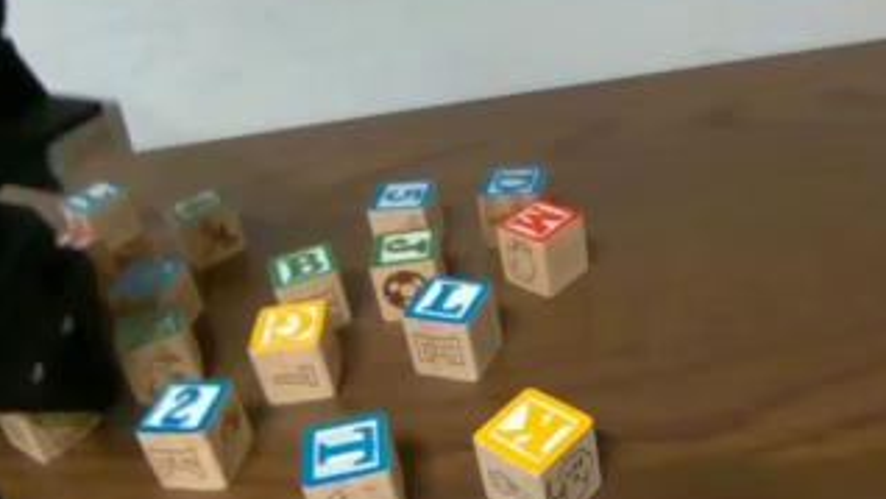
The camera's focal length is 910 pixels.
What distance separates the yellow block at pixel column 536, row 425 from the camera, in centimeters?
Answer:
30.1 cm
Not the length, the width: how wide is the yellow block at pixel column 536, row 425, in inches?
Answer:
1.1 in
